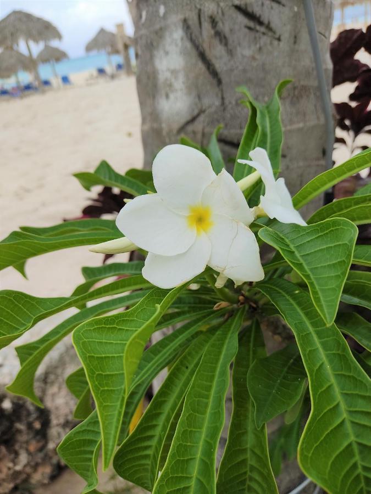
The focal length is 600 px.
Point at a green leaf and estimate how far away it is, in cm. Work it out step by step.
Position in the image: (115, 358)
Edge pixels: (104, 466), (151, 290)
Apparent size = sqrt((151 - 104)^2 + (466 - 290)^2) = 182 px
Real size: about 9.3 cm
Distance = focal length * real size / apparent size = 600 * 9.3 / 182 = 30.7 cm
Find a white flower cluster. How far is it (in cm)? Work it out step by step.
Position in the image: (199, 220)
Edge pixels: (92, 248), (290, 198)
Apparent size = sqrt((290 - 92)^2 + (248 - 198)^2) = 204 px
Real size: about 11.7 cm
Distance = focal length * real size / apparent size = 600 * 11.7 / 204 = 34.4 cm
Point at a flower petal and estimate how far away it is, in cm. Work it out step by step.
Position in the image: (155, 226)
Edge pixels: (121, 209), (191, 244)
Apparent size = sqrt((191 - 121)^2 + (244 - 209)^2) = 78 px
Real size: about 4.5 cm
Distance = focal length * real size / apparent size = 600 * 4.5 / 78 = 34.6 cm
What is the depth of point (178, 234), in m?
0.349
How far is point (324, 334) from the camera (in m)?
0.353
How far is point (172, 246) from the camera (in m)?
0.344
